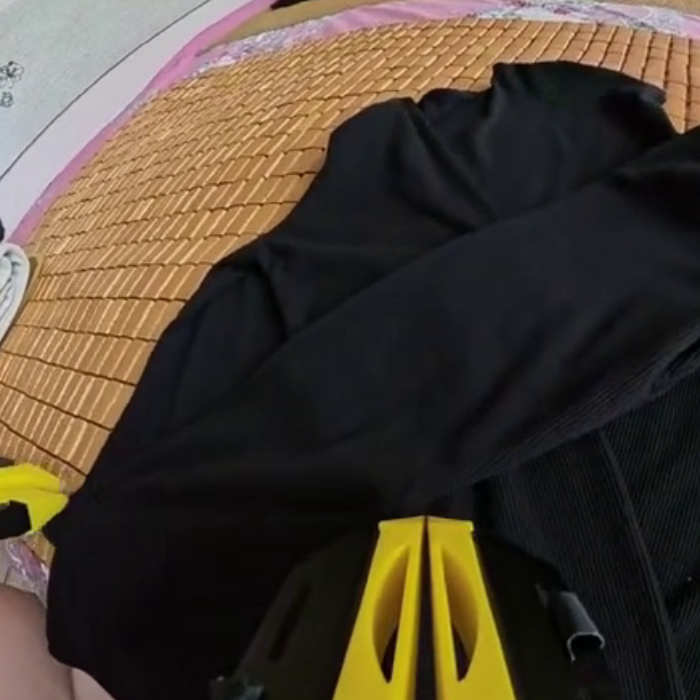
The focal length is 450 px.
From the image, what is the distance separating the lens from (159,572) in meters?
0.233

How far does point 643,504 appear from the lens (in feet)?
0.530

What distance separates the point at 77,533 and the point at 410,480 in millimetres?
237

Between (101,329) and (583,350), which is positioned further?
(101,329)

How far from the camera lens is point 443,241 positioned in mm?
294

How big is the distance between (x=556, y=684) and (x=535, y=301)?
217 mm

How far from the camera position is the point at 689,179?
0.242 m

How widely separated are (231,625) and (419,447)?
0.441ft

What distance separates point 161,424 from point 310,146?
11.87 inches

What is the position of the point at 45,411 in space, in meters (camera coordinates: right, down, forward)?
(-0.294, 0.035, 0.393)

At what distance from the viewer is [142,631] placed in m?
0.220

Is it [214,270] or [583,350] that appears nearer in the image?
[583,350]

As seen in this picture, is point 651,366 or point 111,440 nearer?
point 651,366

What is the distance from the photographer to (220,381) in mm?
293

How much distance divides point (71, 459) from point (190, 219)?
25.7 cm

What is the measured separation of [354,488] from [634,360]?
15.5cm

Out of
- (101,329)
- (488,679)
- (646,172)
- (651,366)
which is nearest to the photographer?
(488,679)

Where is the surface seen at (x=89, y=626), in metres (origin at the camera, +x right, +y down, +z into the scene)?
(-0.186, 0.166, 0.241)

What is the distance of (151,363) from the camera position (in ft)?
1.062

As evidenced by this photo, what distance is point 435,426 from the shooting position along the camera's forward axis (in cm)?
21.6

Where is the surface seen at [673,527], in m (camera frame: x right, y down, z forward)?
(0.139, 0.066, 0.150)

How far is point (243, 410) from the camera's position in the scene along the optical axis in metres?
0.267

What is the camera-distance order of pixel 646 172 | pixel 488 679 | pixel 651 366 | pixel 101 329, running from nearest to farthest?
pixel 488 679 < pixel 651 366 < pixel 646 172 < pixel 101 329
